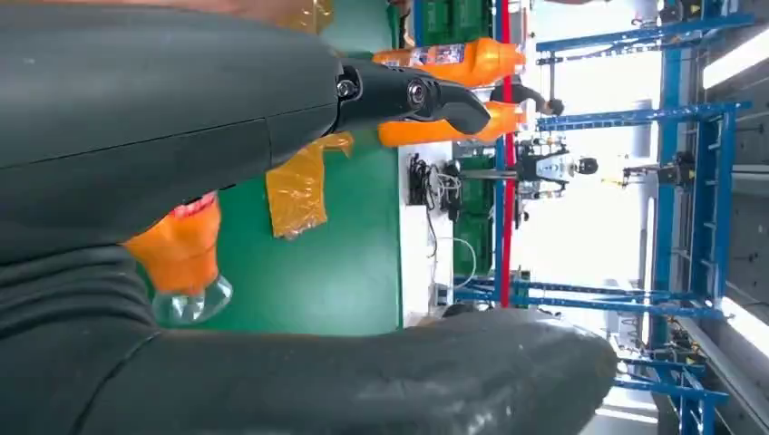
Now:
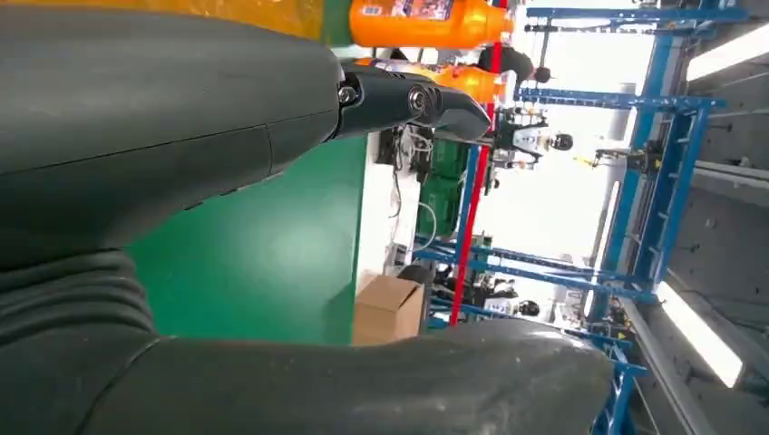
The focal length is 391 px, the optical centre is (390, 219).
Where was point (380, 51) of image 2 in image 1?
hidden
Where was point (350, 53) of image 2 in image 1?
hidden
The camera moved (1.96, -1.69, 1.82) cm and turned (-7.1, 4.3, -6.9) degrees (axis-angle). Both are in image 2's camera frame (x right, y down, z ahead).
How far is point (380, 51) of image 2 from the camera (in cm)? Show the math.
Same point in image 1: hidden, so can't triangulate
Estimated depth ≈ 87.7 cm
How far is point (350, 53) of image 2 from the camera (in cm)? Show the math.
Same point in image 1: hidden, so can't triangulate
Estimated depth ≈ 78.6 cm
